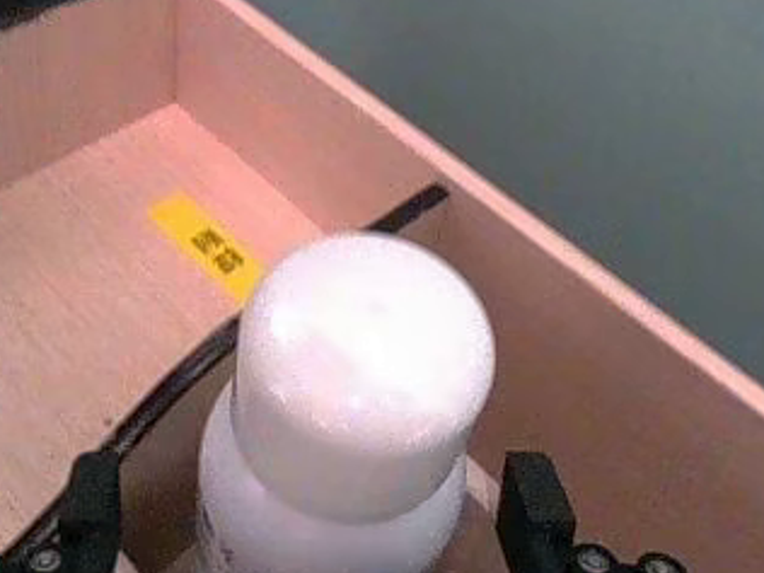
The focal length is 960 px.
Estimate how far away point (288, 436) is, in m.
0.12
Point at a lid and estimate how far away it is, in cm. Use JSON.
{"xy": [366, 339], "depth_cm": 12.6}
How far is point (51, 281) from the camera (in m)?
0.26
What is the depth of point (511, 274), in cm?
22.5
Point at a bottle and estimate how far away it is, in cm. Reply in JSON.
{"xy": [339, 424], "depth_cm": 12.1}
